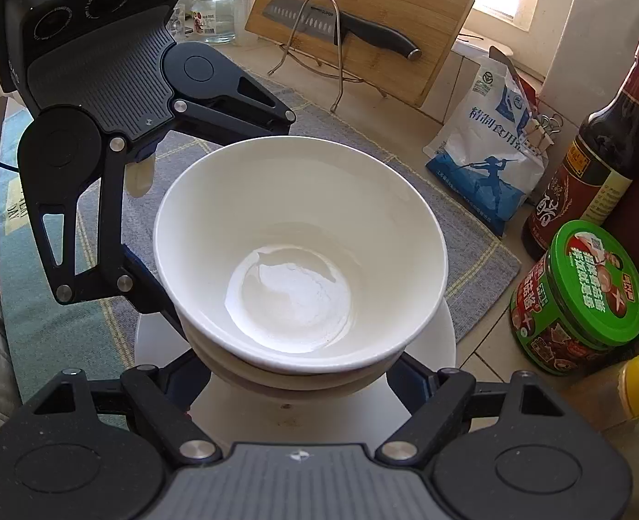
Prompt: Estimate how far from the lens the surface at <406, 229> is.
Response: roughly 0.132m

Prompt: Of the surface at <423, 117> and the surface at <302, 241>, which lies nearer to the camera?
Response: the surface at <302, 241>

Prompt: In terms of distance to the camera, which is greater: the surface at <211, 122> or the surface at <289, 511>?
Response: the surface at <211, 122>

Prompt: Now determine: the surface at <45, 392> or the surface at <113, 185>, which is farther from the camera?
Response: the surface at <113, 185>

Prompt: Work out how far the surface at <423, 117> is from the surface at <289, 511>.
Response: roughly 0.485m

